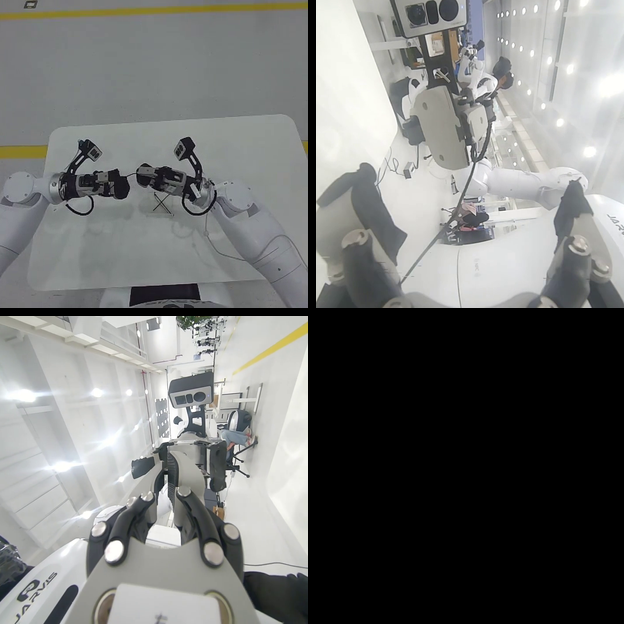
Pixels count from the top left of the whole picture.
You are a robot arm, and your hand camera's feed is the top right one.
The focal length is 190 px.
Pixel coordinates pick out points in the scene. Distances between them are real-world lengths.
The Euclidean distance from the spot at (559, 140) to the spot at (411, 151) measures 4748mm.
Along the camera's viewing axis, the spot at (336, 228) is 81mm out.
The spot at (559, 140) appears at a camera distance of 5802mm.
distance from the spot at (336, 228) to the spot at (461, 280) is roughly 310mm
